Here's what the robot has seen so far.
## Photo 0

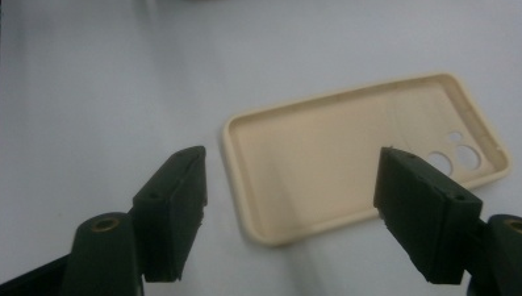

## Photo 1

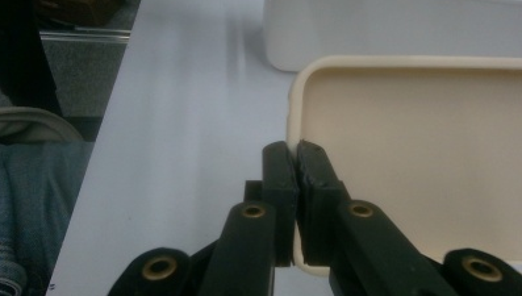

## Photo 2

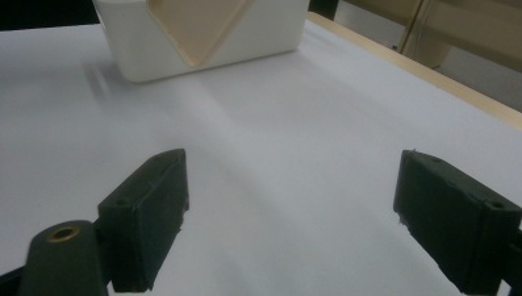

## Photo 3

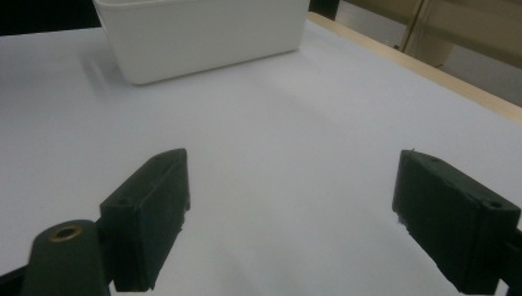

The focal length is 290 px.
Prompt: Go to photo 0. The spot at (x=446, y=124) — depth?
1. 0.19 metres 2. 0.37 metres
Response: 1

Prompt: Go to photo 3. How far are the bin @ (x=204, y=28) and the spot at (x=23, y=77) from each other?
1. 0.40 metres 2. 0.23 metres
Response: 2

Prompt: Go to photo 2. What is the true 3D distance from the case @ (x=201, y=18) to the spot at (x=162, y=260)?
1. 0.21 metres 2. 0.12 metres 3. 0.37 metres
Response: 1

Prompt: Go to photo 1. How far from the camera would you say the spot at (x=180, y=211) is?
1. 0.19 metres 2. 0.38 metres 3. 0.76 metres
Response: 1

